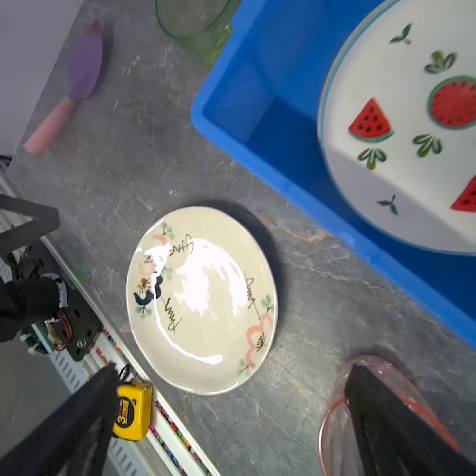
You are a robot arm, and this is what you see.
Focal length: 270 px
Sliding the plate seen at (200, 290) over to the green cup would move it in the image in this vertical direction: up.
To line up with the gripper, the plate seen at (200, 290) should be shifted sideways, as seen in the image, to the right.
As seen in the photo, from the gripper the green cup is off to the left.
